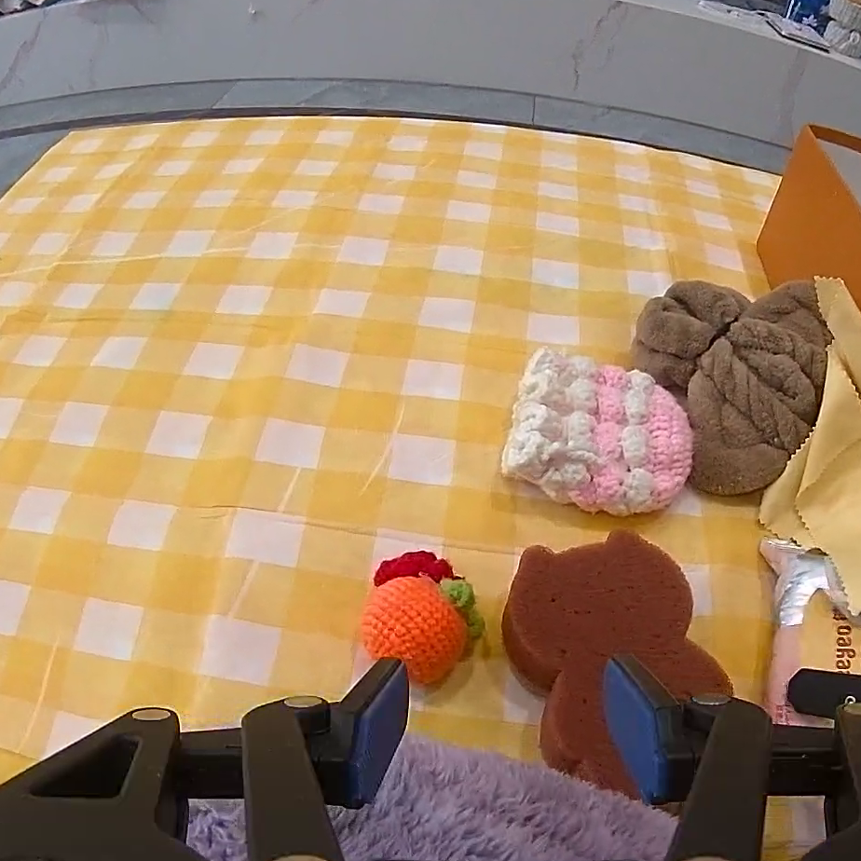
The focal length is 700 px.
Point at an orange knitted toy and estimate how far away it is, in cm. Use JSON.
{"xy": [422, 621], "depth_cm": 25.4}
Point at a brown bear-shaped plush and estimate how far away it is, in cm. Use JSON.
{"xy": [588, 605], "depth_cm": 27.2}
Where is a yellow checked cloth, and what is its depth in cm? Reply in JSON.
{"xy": [221, 364], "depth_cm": 36.4}
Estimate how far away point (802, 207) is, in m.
0.413
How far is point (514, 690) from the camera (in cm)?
28.1
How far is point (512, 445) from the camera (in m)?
0.321
